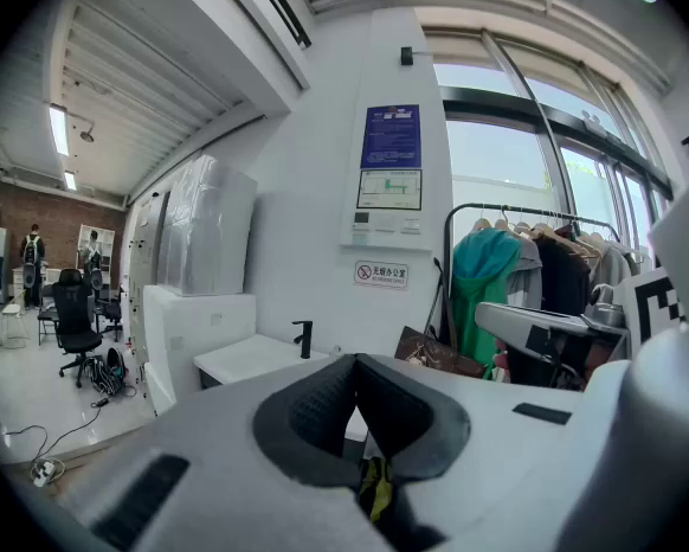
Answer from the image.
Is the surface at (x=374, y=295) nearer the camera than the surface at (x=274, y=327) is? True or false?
true

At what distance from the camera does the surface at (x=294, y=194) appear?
The camera is 38.5 inches from the surface at (x=294, y=194).

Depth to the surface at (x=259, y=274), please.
I'd estimate 40.3 inches.

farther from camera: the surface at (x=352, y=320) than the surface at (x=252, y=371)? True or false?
true

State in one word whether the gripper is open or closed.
Closed

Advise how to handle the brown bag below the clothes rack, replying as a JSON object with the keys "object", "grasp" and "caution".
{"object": "brown bag", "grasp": "hold it by its strap or handle and lift gently", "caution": "avoid snagging the hanging clothes or scratching the bag's surface"}

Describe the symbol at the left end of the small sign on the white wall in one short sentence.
It is a red circle with a diagonal slash over a cigarette.

